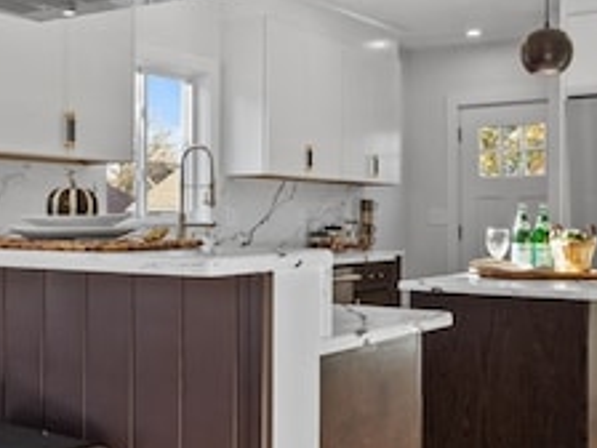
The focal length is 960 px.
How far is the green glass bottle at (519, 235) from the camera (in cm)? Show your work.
Edge pixels: (519, 203), (522, 267)
Physical size ≈ 25.4 cm
Size in the image = √((522 − 519)² + (267 − 203)²) = 64 px
Distance = focal length × physical size ÷ size in the image = 960 × 25.4 ÷ 64 = 381.0 cm
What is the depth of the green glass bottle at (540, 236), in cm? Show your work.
Edge pixels: (540, 203), (542, 268)
Physical size ≈ 25.6 cm
Size in the image = √((542 − 540)² + (268 − 203)²) = 65 px
Distance = focal length × physical size ÷ size in the image = 960 × 25.6 ÷ 65 = 378.1 cm
